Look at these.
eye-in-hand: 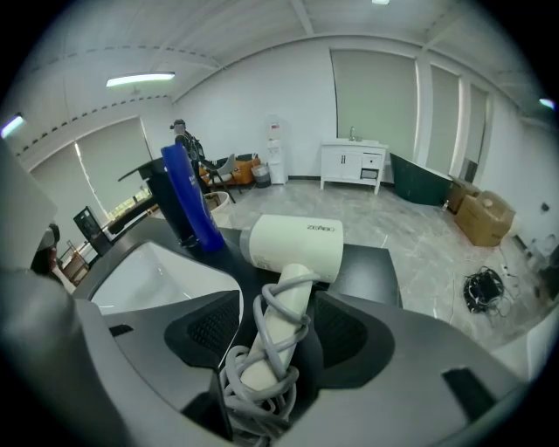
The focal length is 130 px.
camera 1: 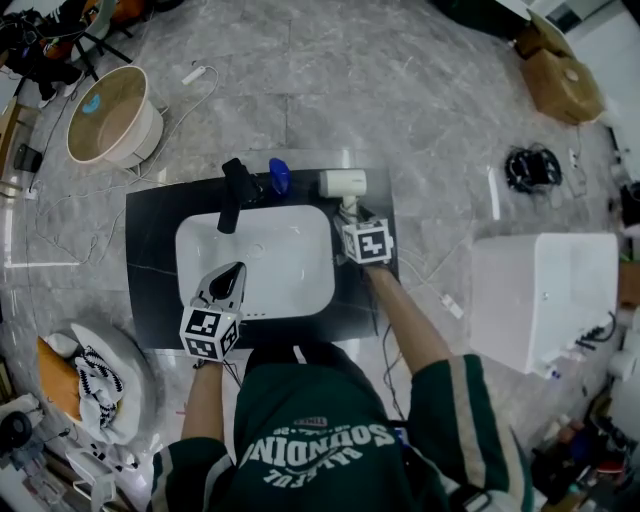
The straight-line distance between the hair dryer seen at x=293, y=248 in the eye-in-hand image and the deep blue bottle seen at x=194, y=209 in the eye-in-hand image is 0.15 m.
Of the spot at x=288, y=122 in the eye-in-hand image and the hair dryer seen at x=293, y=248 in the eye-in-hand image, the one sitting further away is the spot at x=288, y=122 in the eye-in-hand image.
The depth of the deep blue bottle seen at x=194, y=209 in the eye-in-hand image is 0.18 m.
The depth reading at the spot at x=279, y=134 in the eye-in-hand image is 2.01 m.
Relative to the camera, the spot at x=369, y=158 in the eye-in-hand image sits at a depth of 1.54 m.
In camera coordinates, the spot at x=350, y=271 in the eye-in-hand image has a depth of 0.16 m.
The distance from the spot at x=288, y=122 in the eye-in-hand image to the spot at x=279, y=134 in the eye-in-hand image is 0.33 m.
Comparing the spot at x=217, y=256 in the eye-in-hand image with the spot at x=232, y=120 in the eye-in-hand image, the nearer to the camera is the spot at x=217, y=256 in the eye-in-hand image.
